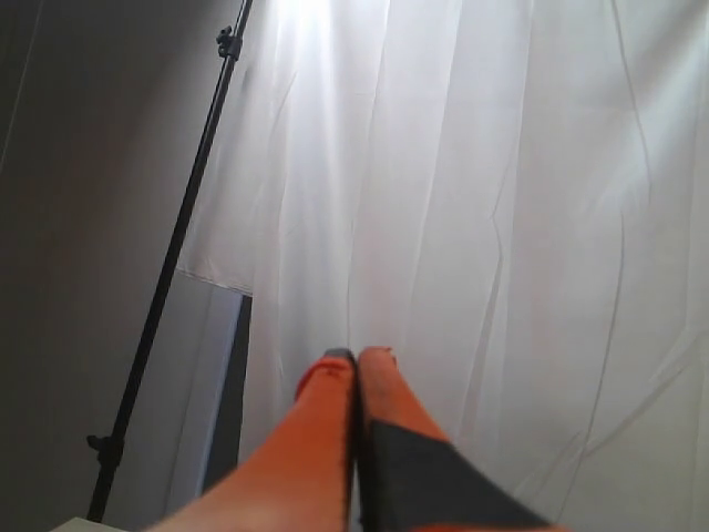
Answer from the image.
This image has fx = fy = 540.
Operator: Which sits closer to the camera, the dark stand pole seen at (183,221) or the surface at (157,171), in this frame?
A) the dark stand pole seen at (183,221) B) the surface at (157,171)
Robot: A
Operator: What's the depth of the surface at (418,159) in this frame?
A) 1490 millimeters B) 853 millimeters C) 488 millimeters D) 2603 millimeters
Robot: B
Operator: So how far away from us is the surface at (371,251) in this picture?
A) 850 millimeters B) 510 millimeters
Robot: A
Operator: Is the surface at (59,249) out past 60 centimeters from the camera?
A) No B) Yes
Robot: B
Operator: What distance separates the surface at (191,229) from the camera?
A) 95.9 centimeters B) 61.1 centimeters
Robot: A
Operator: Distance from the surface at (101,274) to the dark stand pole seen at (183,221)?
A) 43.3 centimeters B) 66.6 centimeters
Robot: A
